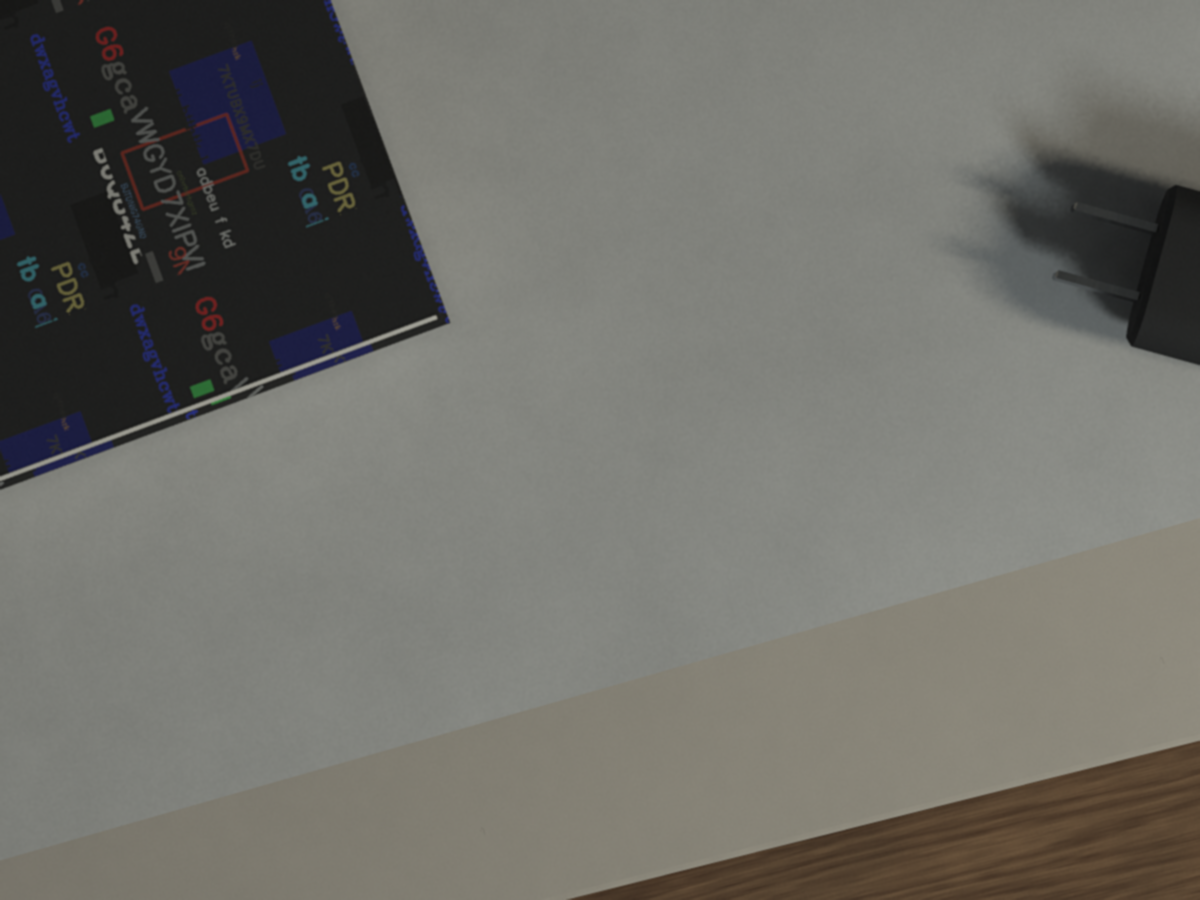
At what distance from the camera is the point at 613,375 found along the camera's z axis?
2.662ft

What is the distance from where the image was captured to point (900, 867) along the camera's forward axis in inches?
87.72

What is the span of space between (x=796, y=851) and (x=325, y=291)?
1.478 m

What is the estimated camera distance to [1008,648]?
4.474 ft

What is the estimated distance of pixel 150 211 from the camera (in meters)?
0.776

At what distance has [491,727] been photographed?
4.473 feet

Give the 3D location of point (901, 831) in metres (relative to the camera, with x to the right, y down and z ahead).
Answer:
(0.151, 0.191, 2.229)

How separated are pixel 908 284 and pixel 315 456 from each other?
0.369 feet

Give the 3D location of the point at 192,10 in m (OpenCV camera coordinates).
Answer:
(-0.071, -0.077, 0.777)

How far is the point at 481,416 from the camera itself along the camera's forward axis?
0.811 metres

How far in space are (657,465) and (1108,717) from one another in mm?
577

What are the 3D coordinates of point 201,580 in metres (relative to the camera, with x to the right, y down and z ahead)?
(-0.072, 0.024, 0.810)

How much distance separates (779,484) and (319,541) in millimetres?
84

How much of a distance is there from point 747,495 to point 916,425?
33 mm

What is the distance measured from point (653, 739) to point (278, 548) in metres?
0.562

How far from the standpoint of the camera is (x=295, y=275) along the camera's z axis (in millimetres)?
776

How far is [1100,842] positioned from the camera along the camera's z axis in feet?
7.311

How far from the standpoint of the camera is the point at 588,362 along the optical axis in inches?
31.94
